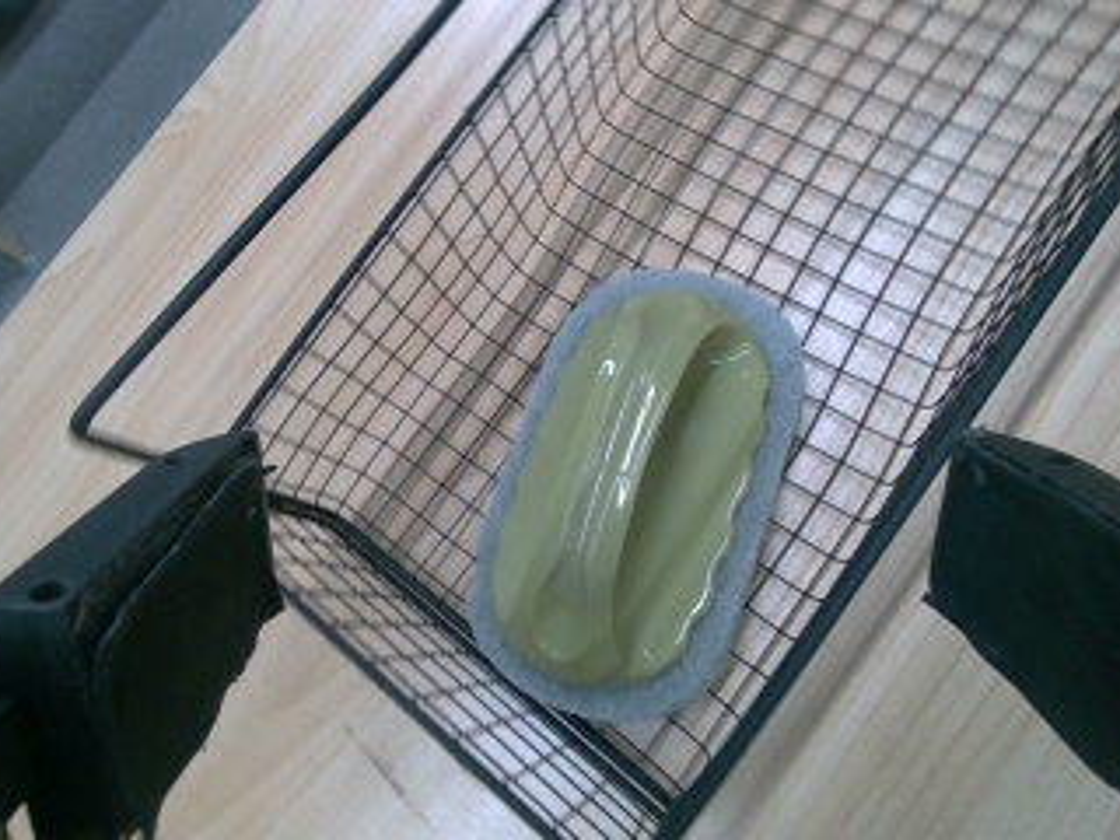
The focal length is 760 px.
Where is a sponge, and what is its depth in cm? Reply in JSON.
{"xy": [635, 495], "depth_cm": 19.2}
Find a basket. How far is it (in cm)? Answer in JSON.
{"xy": [869, 155], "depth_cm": 25.2}
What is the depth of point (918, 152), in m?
0.25
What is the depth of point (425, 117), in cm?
31.5
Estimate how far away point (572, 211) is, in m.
0.28
